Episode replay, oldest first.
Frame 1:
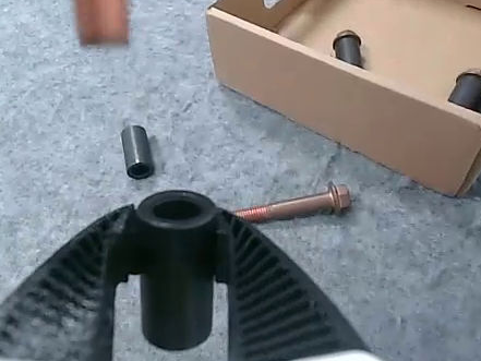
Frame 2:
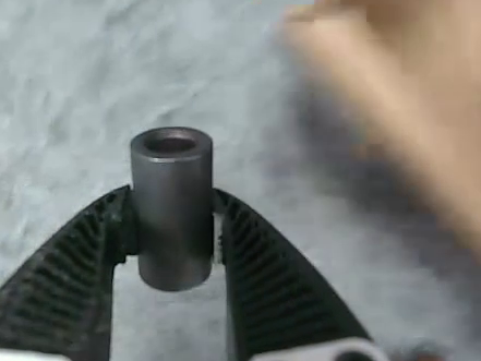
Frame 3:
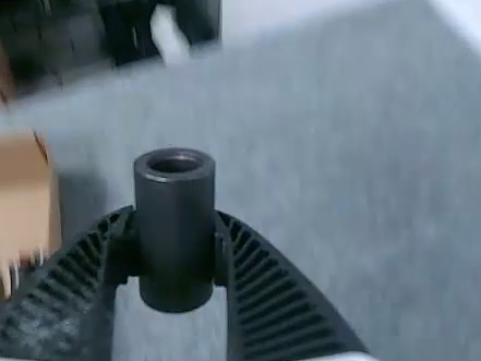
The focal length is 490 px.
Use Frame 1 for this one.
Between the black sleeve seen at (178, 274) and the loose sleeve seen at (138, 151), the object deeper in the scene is the loose sleeve.
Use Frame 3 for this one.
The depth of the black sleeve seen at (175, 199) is 4.6 inches.
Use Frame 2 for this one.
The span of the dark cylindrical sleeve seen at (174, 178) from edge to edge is 0.8 inches.
